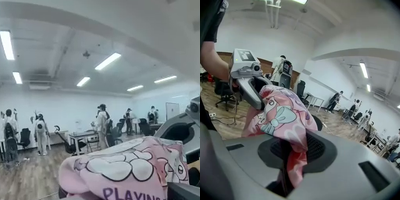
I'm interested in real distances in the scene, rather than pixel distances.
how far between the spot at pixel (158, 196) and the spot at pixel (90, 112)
6.30 m
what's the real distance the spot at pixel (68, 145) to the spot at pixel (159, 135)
3.65 m
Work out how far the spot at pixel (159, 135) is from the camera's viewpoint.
0.19 m
